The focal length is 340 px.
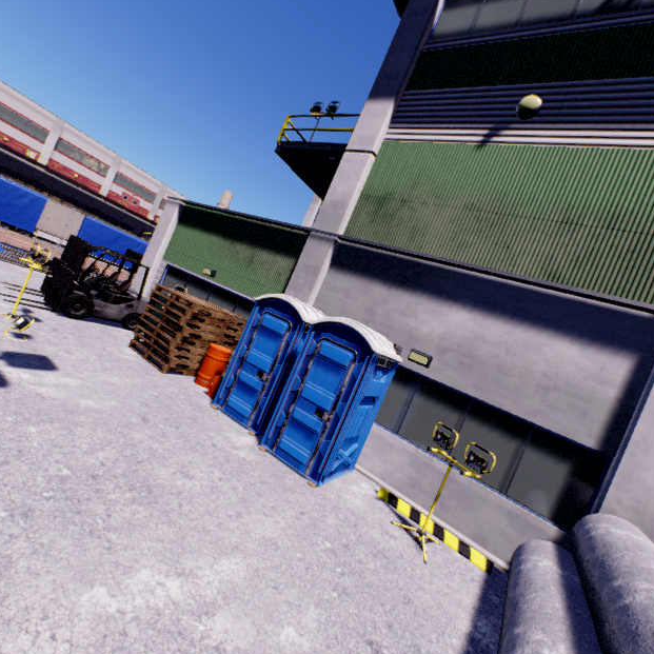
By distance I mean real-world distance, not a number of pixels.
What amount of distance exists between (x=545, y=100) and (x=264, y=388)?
8753 mm

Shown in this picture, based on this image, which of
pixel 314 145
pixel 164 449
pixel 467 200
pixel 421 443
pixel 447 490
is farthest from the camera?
pixel 314 145

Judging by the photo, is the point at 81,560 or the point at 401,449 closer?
the point at 81,560

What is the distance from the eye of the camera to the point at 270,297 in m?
7.51

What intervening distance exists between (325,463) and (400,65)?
10.5 meters

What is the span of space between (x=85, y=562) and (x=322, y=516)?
312 centimetres

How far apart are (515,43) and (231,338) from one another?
10318mm

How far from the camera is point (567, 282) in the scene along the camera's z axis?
642 centimetres

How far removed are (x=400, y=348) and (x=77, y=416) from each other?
19.0 ft

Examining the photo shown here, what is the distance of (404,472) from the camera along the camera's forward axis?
7.16 meters

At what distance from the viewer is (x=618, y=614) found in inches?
111

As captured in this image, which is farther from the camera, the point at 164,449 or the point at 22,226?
the point at 22,226

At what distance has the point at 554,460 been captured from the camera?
6.01 metres

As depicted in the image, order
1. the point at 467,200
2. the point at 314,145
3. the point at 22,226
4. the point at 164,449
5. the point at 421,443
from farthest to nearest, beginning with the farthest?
the point at 22,226 > the point at 314,145 > the point at 467,200 > the point at 421,443 > the point at 164,449

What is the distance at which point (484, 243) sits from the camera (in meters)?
7.37

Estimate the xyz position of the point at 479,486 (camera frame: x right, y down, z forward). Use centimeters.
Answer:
(294, 306, 641)

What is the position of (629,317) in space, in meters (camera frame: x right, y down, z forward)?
(5.28, -0.16, 5.83)

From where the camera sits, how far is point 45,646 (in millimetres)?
2235

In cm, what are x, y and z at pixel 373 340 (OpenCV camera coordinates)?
(83, 25, 598)

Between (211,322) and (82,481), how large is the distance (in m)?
5.69

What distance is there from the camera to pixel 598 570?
12.0ft

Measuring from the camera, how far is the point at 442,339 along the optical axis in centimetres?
737

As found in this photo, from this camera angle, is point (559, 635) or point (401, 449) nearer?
point (559, 635)
